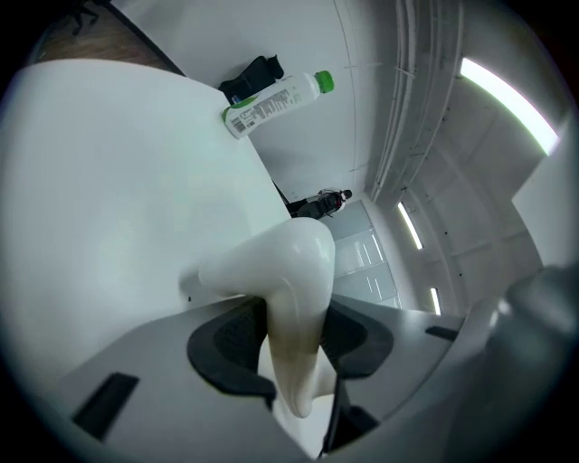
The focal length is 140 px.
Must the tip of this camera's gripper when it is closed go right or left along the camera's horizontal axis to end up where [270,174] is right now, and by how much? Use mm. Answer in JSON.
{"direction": "left", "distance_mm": 387}

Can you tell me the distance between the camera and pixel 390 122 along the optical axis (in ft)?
5.511

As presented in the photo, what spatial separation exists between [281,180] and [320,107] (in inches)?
70.14

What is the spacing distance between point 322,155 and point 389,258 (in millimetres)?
3428

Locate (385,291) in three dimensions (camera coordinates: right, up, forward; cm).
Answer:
(283.6, -179.4, 325.7)

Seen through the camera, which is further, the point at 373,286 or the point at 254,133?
the point at 373,286

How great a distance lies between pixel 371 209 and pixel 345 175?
1577 millimetres

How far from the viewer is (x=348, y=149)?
2.598 meters

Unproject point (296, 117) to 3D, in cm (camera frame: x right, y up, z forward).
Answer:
(13.5, 181.4, 181.8)

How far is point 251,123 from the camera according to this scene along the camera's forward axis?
20.2 cm

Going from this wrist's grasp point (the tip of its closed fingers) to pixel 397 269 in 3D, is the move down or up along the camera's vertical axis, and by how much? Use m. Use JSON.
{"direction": "down", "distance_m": 1.126}

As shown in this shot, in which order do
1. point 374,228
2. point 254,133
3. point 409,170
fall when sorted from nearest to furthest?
point 254,133, point 409,170, point 374,228

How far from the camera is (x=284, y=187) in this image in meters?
3.415

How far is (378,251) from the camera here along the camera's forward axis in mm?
3650

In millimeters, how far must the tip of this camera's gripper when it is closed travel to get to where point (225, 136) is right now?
244

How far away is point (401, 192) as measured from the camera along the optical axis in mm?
3329

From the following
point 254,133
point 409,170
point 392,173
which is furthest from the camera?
point 392,173

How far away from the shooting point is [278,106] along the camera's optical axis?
184mm

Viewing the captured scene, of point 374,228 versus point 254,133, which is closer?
point 254,133

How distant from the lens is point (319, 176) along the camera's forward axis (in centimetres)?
326.9

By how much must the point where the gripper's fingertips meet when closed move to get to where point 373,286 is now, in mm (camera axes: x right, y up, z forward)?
(2488, -1600, 3339)

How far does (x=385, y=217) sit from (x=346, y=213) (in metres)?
1.277

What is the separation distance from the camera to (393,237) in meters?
3.562

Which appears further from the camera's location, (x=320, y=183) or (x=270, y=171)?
(x=320, y=183)

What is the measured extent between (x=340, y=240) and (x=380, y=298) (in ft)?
7.017

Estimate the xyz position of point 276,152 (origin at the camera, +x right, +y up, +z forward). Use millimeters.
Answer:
(-221, 1496, 2412)

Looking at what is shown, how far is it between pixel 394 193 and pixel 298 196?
121.98 inches
